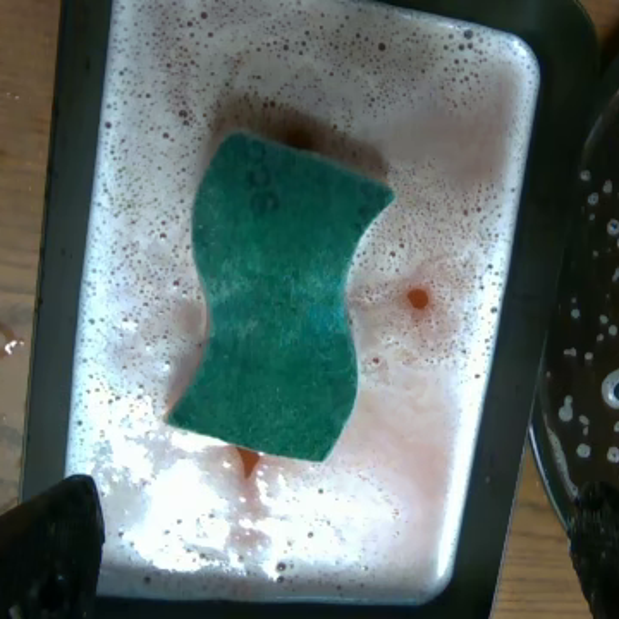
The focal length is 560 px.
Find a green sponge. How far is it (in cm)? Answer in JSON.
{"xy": [286, 208], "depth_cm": 20.7}
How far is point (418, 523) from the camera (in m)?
0.257
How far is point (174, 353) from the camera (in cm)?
22.8
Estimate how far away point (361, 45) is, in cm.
22.3
